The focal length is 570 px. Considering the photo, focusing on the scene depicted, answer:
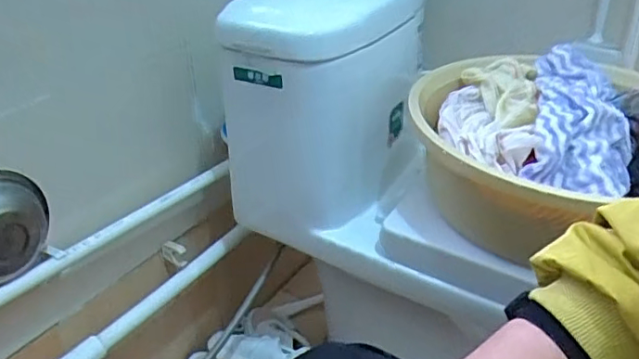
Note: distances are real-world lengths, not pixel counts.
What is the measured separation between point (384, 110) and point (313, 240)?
215mm

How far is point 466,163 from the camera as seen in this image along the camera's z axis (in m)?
0.57

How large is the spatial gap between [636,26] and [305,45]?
673mm

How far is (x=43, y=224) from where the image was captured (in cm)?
65.2

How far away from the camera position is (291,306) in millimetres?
1118

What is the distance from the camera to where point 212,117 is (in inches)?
33.53

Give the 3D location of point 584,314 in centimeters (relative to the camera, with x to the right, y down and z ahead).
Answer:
(15.4, 7.9, 33.7)

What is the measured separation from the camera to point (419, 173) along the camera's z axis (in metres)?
0.89

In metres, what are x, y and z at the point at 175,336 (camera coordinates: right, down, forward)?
(-0.260, 0.284, 1.021)

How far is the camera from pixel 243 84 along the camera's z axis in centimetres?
69.5

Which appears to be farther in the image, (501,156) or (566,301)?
(501,156)

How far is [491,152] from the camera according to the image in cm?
61.2

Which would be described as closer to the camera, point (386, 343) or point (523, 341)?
point (523, 341)

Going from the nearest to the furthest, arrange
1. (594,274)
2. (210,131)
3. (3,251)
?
(594,274) → (3,251) → (210,131)

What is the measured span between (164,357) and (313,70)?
0.66 m

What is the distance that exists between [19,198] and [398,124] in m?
0.51

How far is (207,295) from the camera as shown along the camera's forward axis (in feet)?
3.24

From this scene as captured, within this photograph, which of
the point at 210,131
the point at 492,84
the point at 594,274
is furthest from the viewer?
the point at 210,131

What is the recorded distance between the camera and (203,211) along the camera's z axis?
0.92 m

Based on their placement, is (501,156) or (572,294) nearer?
(572,294)

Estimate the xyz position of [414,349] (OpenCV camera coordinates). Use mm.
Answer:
(154, 276, 935)

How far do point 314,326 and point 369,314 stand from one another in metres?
0.20

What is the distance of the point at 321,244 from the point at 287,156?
146mm
